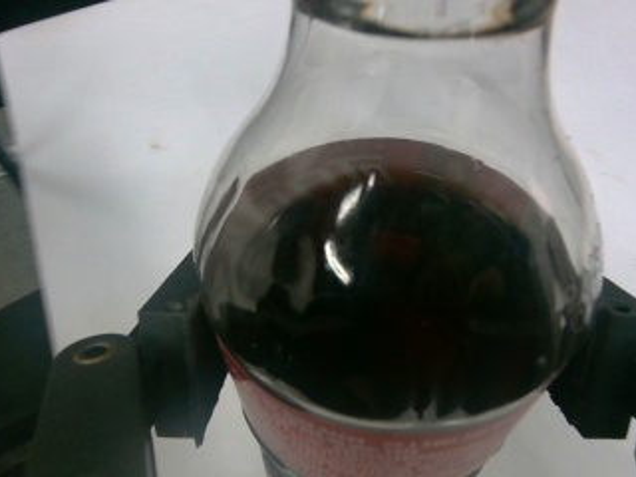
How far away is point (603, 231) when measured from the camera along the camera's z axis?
22.1cm

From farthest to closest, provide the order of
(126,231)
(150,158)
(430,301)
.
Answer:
1. (150,158)
2. (126,231)
3. (430,301)

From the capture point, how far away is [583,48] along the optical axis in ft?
0.99

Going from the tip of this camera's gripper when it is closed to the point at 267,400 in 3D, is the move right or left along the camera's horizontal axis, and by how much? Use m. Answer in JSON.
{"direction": "left", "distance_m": 0.021}

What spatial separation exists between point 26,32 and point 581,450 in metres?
0.48

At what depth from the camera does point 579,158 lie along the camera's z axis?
0.818 ft

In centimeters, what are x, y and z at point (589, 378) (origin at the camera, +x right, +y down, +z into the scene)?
(4.7, 2.4, 7.3)

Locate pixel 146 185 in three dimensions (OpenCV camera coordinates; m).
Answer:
(-0.105, -0.032, 0.269)

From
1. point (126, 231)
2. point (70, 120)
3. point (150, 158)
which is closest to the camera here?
point (126, 231)

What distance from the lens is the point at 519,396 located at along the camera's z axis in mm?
62

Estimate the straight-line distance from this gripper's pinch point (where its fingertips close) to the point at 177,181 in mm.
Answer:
189

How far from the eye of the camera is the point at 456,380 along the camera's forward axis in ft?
0.20

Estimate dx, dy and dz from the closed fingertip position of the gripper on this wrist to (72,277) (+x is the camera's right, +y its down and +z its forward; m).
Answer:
(-0.146, 0.015, 0.127)

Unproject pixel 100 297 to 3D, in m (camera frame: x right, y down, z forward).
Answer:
(-0.114, 0.031, 0.231)

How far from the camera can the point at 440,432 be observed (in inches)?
2.39

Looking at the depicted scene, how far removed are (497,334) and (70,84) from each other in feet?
1.20

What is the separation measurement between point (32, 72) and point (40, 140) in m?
0.08

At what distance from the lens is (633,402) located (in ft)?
0.23

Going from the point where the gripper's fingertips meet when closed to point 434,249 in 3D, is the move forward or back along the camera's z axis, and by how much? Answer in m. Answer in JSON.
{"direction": "back", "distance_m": 0.051}

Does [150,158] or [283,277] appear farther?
[150,158]

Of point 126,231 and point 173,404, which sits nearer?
point 173,404

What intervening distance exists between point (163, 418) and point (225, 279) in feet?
0.09

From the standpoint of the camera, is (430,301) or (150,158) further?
(150,158)

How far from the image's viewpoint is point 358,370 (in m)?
0.06

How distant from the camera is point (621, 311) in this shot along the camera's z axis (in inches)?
2.84

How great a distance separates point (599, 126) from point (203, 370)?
0.933 ft

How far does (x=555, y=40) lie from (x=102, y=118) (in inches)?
13.03
